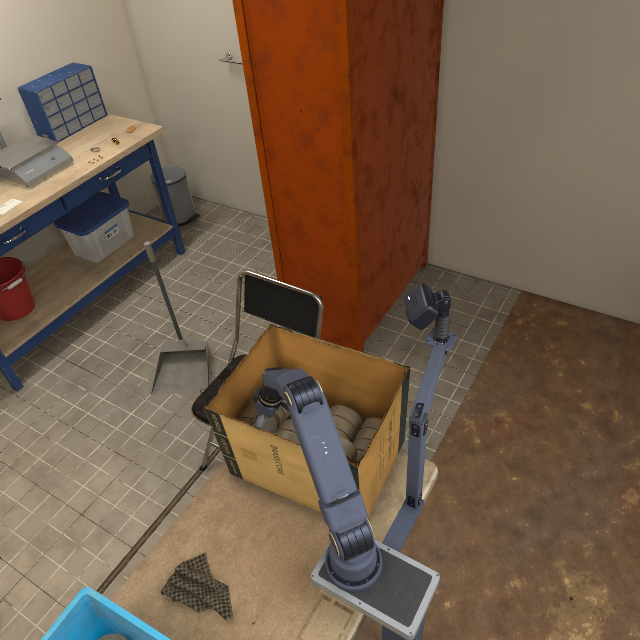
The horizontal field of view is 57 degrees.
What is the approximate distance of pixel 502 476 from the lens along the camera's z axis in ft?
8.544

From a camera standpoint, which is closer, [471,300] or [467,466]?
[467,466]

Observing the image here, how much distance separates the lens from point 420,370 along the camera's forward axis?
121.82 inches

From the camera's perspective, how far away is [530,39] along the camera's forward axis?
2618 mm

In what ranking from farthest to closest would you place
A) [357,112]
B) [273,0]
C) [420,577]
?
[357,112], [273,0], [420,577]

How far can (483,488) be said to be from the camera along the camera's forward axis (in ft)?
8.427

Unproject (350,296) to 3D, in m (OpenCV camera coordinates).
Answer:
(0.154, -0.118, 2.954)

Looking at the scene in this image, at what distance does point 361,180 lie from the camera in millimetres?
2543

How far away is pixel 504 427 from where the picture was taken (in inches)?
109.93

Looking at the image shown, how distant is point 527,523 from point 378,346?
1196mm

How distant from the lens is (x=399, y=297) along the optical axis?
11.575 feet

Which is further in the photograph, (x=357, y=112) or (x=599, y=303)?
(x=599, y=303)

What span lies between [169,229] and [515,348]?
2271mm

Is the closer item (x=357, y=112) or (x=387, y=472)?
(x=387, y=472)

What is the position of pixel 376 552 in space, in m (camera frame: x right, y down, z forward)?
(0.131, 0.538, 1.357)

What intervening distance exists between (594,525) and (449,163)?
193.3 centimetres

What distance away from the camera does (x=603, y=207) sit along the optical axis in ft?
9.581

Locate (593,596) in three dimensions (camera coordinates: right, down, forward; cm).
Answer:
(103.1, 104.2, 220.9)

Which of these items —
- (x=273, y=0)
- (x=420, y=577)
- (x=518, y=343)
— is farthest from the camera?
(x=518, y=343)

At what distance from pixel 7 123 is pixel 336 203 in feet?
6.738

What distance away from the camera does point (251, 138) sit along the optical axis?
3.879 meters

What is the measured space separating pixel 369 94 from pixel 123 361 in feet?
6.495

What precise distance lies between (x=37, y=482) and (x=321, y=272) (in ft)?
5.536
